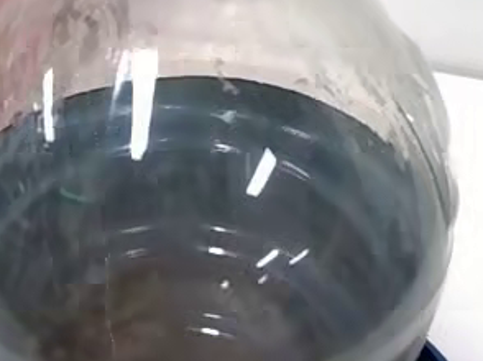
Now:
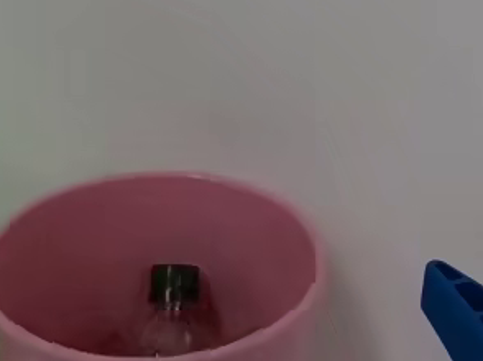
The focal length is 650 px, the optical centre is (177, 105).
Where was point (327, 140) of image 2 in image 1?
out of view
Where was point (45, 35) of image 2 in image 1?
out of view
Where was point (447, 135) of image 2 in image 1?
out of view
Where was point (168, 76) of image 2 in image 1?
out of view
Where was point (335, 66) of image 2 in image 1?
out of view
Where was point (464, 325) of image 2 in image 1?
on the gripper
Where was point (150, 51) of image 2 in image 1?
out of view
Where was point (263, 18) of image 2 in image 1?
out of view
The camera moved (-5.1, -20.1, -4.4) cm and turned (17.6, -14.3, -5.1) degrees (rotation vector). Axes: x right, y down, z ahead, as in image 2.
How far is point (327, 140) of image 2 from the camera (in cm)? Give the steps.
Match in image 1: out of view, so can't triangulate
Depth ≈ 33.5 cm
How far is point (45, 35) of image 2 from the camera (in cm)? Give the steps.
Match in image 1: out of view, so can't triangulate
Depth ≈ 40.8 cm
